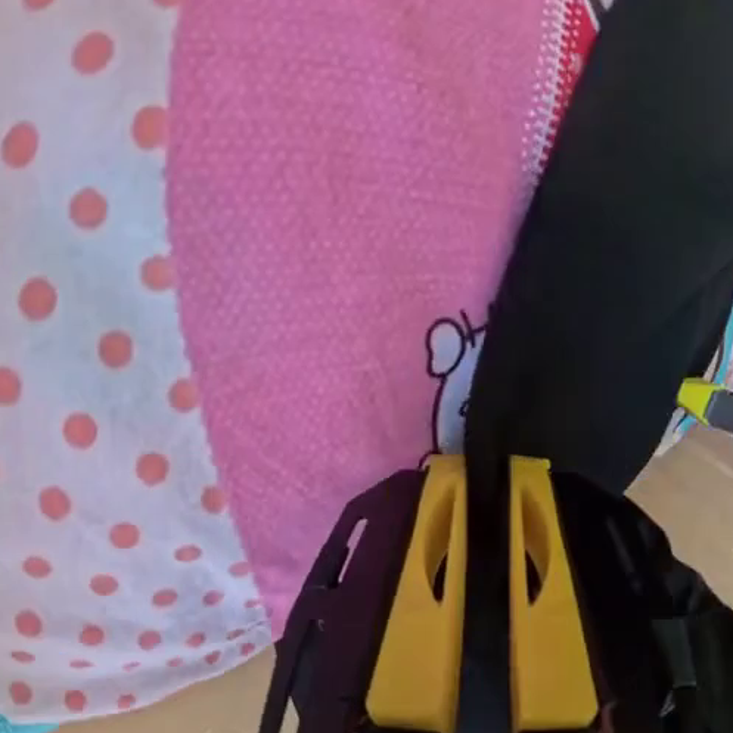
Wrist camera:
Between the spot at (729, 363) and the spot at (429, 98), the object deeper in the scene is the spot at (729, 363).
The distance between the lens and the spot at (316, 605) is 7.5 centimeters.
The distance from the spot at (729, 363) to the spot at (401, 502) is 50.8 centimeters.
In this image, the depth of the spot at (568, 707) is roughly 4.5 centimeters.
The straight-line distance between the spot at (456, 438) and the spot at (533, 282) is 6.9 centimeters.
